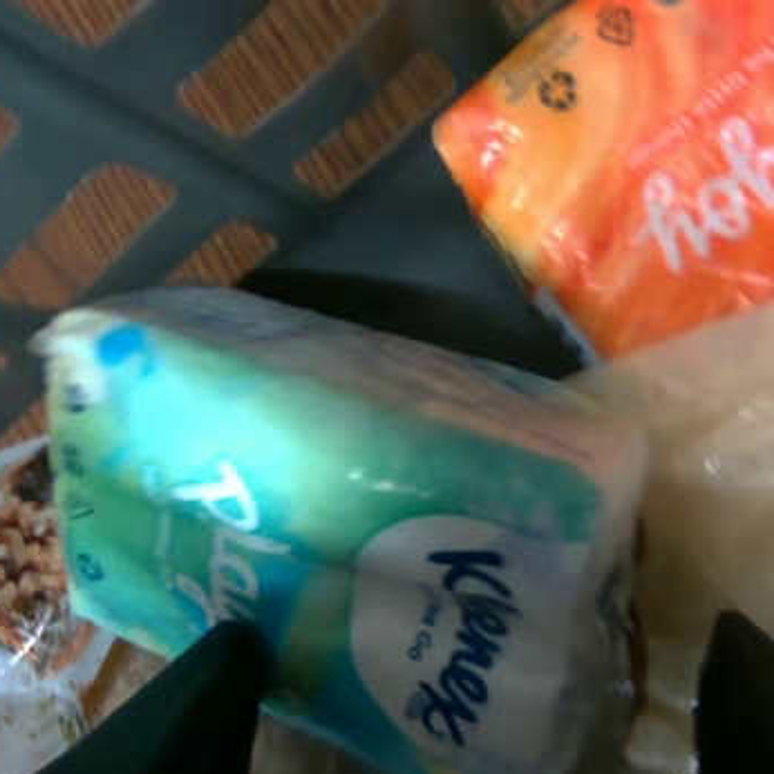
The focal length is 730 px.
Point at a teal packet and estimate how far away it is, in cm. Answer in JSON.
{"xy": [334, 484], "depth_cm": 7.7}
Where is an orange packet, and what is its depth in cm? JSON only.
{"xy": [716, 153], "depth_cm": 9.0}
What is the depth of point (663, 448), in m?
0.090
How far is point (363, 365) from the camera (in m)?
0.088
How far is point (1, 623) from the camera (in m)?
0.124
